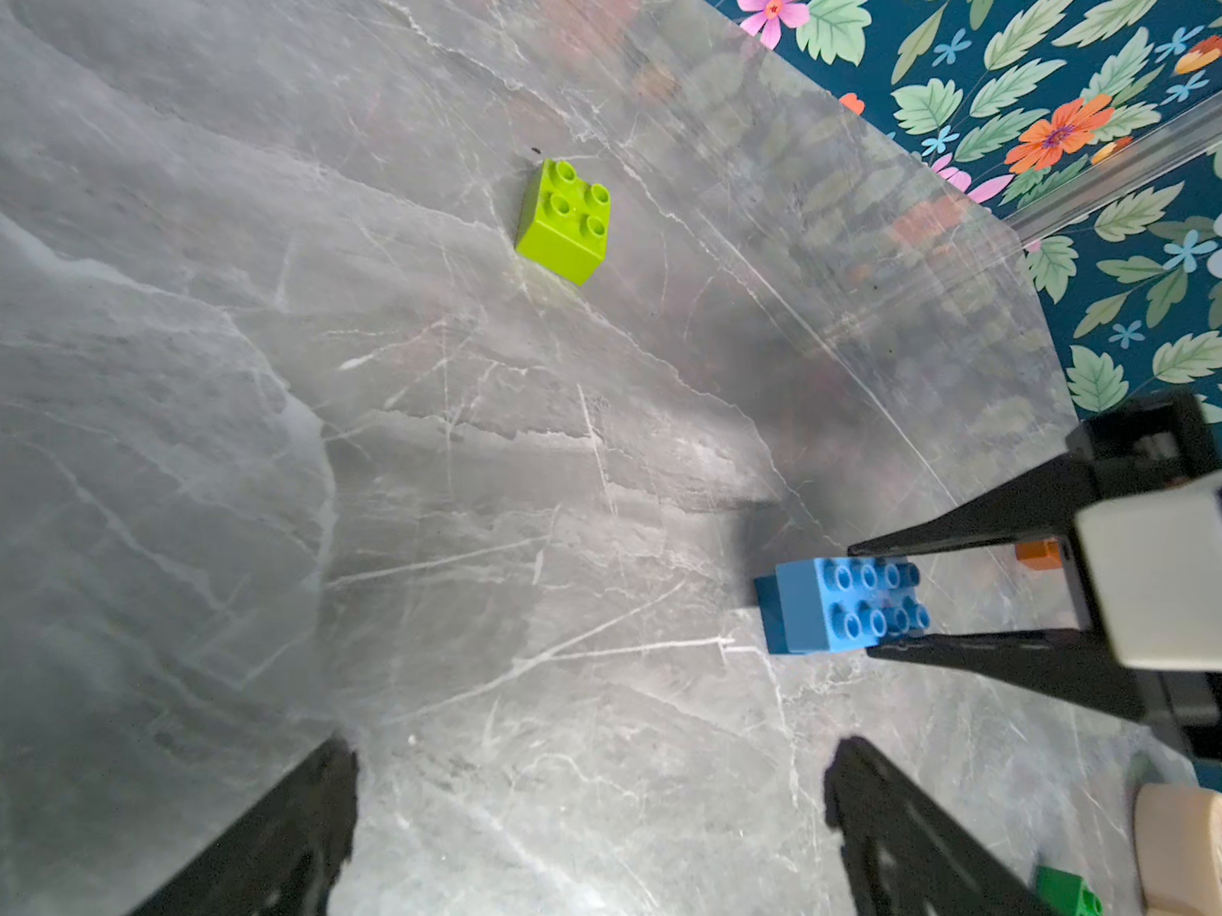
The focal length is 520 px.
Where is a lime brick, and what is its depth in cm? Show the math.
Position in the image: (565, 205)
Opposite edges: (542, 266), (588, 182)
Size in pixels = √((588 − 542)² + (266 − 182)²) = 96 px
True size ≈ 3.8 cm
Distance from the camera = focal length × true size ÷ size in pixels = 520 × 3.8 ÷ 96 = 20.6 cm
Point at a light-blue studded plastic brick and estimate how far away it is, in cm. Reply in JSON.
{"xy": [834, 606], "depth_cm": 19.5}
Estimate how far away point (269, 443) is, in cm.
14.6
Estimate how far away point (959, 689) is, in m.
0.30
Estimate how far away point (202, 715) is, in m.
0.12
